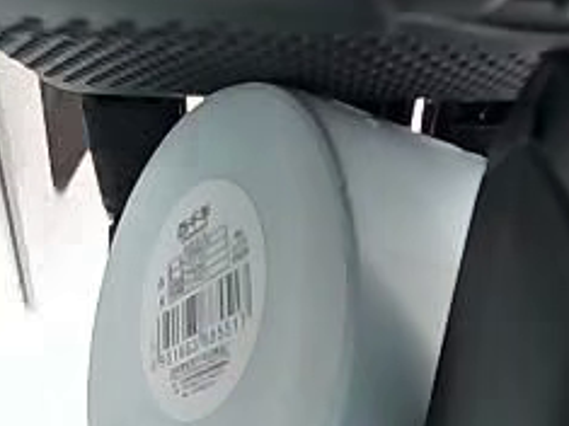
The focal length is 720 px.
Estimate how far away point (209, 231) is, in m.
0.09
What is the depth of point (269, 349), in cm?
8.1
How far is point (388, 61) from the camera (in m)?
0.08
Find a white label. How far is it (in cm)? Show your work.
Pixel: (204, 294)
Opposite edges: (195, 418), (212, 179)
Apparent span = √((212 - 195)² + (418 - 179)²) = 240 px
True span ≈ 3.1 cm
Distance from the camera = focal length · true span / apparent span = 720 · 3.1 / 240 = 9.3 cm
